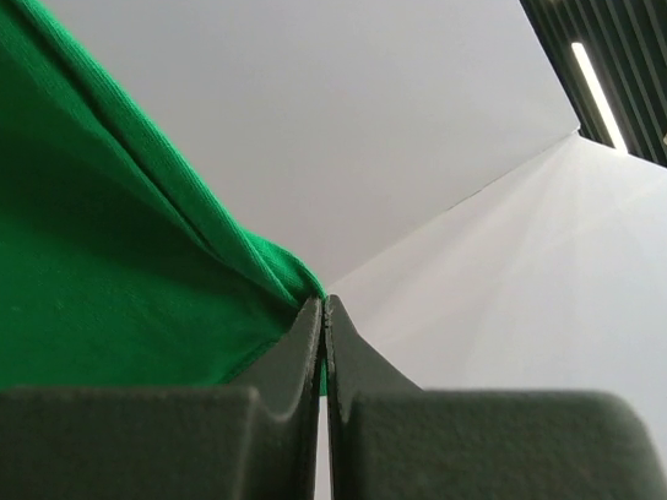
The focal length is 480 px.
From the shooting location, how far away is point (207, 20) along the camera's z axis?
692 millimetres

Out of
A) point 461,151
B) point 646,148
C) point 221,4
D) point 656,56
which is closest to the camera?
point 221,4

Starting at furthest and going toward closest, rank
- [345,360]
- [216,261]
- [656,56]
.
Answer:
[656,56], [216,261], [345,360]

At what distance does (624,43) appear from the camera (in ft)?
8.876

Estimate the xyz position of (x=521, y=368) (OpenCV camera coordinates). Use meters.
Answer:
(0.187, 0.117, 0.480)

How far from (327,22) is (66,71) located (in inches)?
26.69

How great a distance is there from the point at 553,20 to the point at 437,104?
9.961ft

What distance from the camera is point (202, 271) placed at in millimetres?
136

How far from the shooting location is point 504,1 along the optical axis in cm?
70.6

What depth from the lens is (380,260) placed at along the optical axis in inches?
33.36

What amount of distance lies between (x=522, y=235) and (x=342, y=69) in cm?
36.2

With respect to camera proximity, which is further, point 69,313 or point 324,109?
point 324,109

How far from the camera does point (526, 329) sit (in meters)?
0.517

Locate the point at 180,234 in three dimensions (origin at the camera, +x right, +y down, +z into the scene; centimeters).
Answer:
(-4.0, -0.4, 12.7)

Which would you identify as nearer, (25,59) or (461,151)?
(25,59)

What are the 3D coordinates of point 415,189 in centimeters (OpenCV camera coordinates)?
(13.8, -10.3, 81.7)

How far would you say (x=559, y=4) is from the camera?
3017 millimetres

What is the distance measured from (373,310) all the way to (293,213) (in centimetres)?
22.0

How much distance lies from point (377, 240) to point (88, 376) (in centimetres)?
72.2

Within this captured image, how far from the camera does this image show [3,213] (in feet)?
0.413

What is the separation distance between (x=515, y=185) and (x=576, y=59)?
3.001 metres

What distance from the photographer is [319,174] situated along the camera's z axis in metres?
0.798

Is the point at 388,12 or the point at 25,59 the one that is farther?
the point at 388,12
